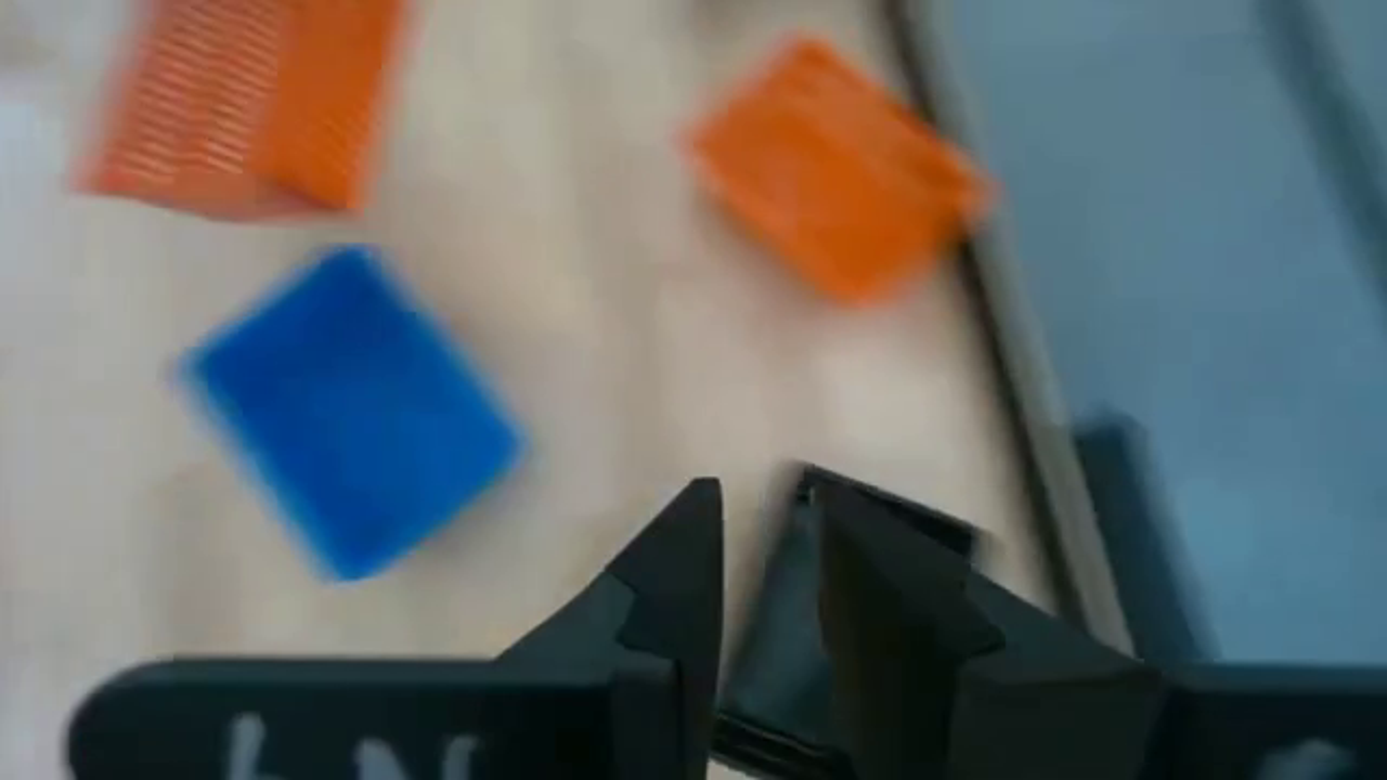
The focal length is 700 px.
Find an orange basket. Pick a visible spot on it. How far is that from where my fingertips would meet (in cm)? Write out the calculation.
Where the fingertips would meet: pixel (759, 505), depth: about 10.9 cm
Orange basket: pixel (820, 161), depth: about 47.4 cm
Ahead = object depth - fingertip depth = 47.4 - 10.9 = 36.5 cm
Right of the fingertips: about 7.7 cm
Down from the fingertips: about -17.1 cm
Distance = sqrt(ahead^2 + right^2 + down^2) = sqrt(36.5^2 + 7.7^2 + (-17.1)^2) = 41.0 cm
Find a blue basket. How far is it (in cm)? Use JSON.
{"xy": [343, 393], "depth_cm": 43.3}
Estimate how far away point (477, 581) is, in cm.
42.3
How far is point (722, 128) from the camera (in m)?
0.431
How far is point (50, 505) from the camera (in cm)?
42.9
